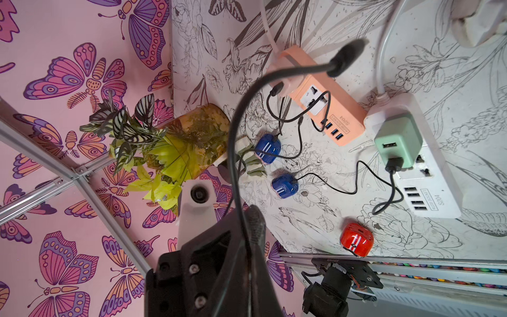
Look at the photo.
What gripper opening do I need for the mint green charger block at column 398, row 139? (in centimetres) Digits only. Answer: 4.8
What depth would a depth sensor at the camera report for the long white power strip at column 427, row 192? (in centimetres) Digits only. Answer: 22.8
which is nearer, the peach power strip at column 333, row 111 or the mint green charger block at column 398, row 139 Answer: mint green charger block
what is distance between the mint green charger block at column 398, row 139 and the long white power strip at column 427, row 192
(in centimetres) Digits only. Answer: 11.1
